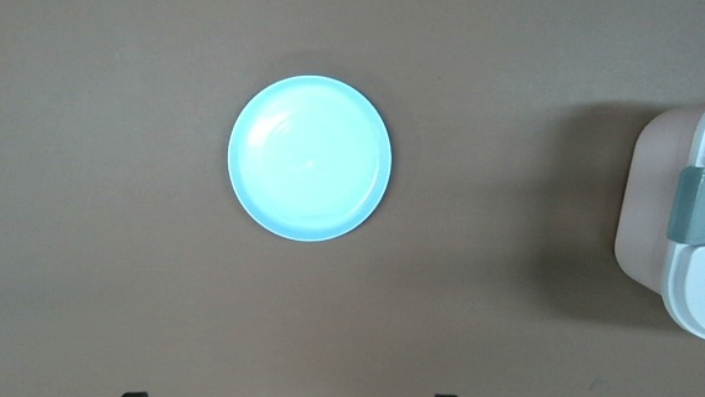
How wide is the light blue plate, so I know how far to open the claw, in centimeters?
about 18.5 cm
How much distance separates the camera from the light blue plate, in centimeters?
about 55.3 cm
